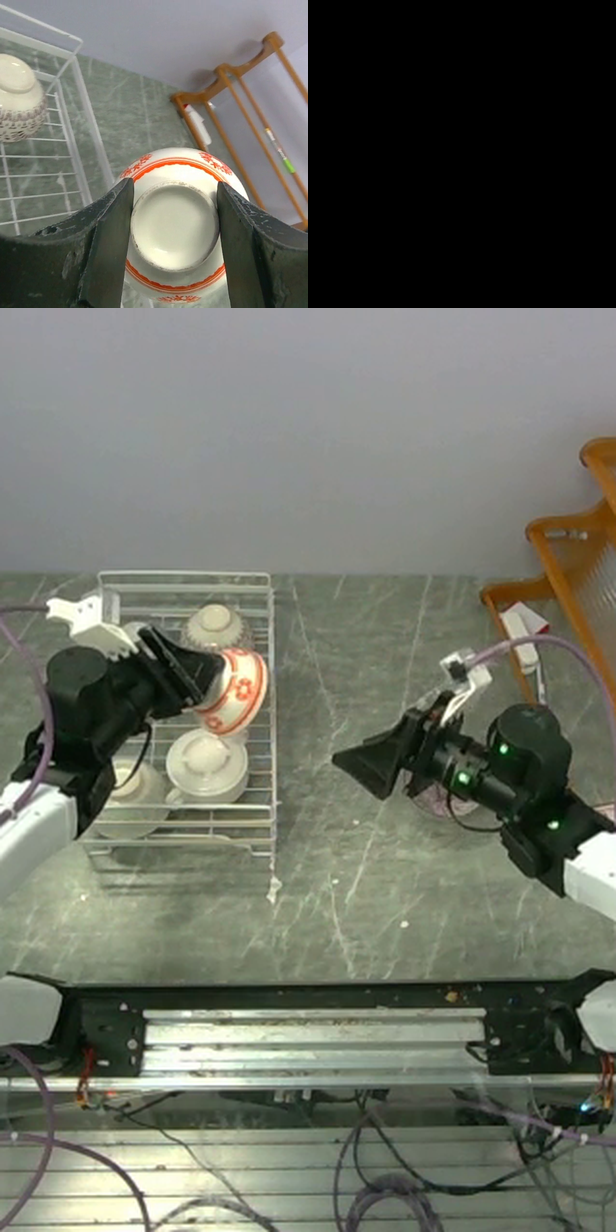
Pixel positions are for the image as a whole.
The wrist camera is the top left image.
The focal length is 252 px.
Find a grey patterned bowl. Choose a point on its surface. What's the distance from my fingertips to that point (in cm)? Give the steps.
Where the fingertips would meet: pixel (182, 187), depth ~ 14.9 cm
Grey patterned bowl: pixel (8, 96), depth ~ 27.0 cm
Ahead = object depth - fingertip depth = 27.0 - 14.9 = 12.1 cm
Right of the fingertips ~ -18.7 cm
Down from the fingertips ~ -8.3 cm
Straight-line distance = sqrt(ahead**2 + right**2 + down**2) = sqrt(12.1**2 + (-18.7)**2 + (-8.3)**2) = 23.8 cm
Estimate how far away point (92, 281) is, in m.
0.08
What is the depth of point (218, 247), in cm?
13.9
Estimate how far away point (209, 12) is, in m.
0.55
